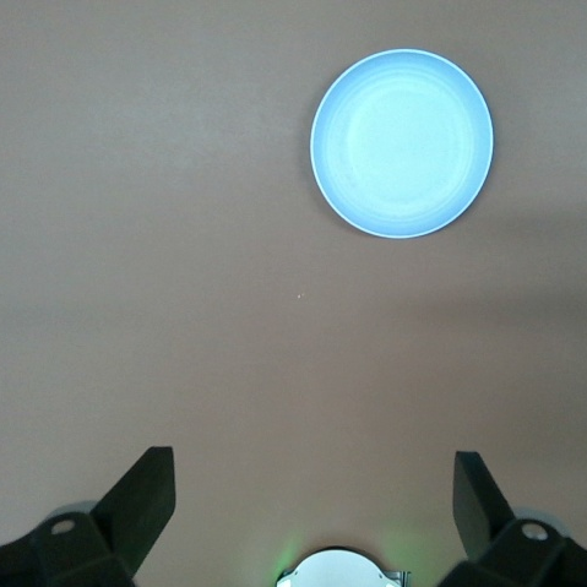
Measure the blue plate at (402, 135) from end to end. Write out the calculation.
Real size ≈ 19.9 cm
Edges: (401, 49), (401, 237)
Size in pixels = 237 − 49 = 188 px
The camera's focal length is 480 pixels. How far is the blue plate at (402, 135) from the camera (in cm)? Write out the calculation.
Distance = focal length × real size / size in pixels = 480 × 19.9 / 188 = 50.8 cm
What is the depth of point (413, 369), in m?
0.619
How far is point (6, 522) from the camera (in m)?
0.728
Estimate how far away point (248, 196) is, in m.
0.569
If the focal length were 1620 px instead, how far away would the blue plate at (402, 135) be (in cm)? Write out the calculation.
Distance = focal length × real size / size in pixels = 1620 × 19.9 / 188 = 171.5 cm
